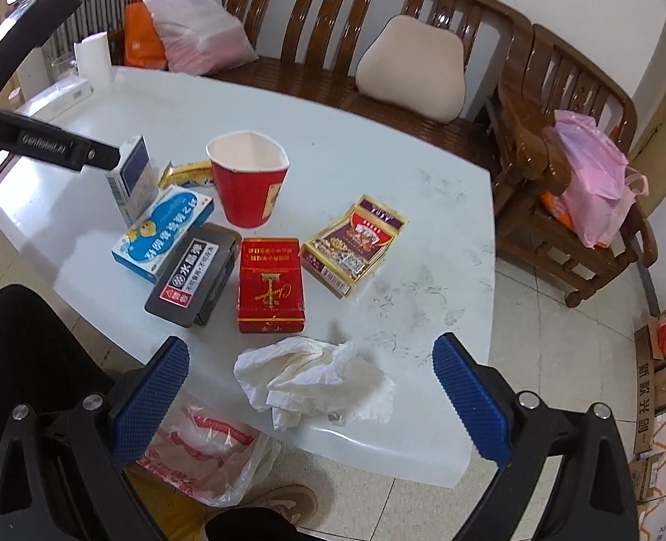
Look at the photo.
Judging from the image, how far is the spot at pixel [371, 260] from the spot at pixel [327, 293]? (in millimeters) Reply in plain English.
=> Around 52 mm.
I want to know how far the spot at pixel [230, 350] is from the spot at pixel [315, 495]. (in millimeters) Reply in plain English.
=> Somewhere around 595 mm.
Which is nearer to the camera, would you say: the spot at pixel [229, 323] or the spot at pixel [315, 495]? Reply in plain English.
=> Pretty sure it's the spot at pixel [229, 323].
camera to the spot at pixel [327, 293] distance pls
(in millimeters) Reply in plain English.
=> Depth: 288 mm.
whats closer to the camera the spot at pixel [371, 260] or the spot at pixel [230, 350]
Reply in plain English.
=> It looks like the spot at pixel [230, 350] is nearer.
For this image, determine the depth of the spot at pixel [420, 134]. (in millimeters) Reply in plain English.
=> The spot at pixel [420, 134] sits about 920 mm away.
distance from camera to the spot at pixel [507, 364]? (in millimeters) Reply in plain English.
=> 865 mm or so.
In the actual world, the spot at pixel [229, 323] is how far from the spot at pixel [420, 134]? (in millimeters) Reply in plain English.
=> Around 920 mm.
